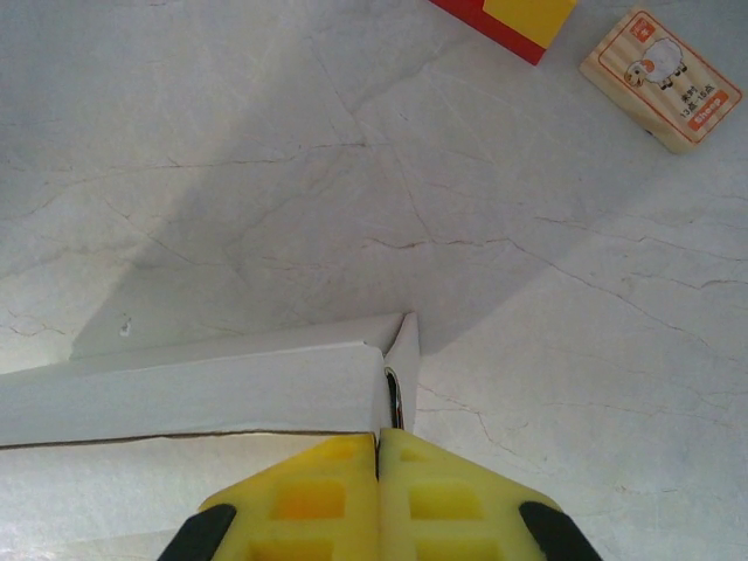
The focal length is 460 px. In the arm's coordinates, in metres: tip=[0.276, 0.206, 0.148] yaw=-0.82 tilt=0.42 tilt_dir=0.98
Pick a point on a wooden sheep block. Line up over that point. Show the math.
Wooden sheep block: pixel (663, 80)
Spot straight below the gripper: (401, 345)
Error right in the picture: about 0.111 m
Error up in the picture: about 0.112 m
Picture right, in the arm's axes = (cos(yaw), sin(yaw)) = (cos(-0.82), sin(-0.82)) = (0.682, -0.731)
Picture up, in the arm's axes = (-sin(yaw), cos(yaw)) = (0.731, 0.682)
Move = error right * picture right + error up * picture up = 0.111 * (0.682, -0.731) + 0.112 * (0.731, 0.682) = (0.158, -0.005) m
Target = tip + move = (0.276, 0.206) + (0.158, -0.005) = (0.434, 0.201) m
Distance to move = sqrt(0.158^2 + (-0.005)^2) = 0.158 m
Lined up already (within 0.02 m)? 0.158 >= 0.02, so no
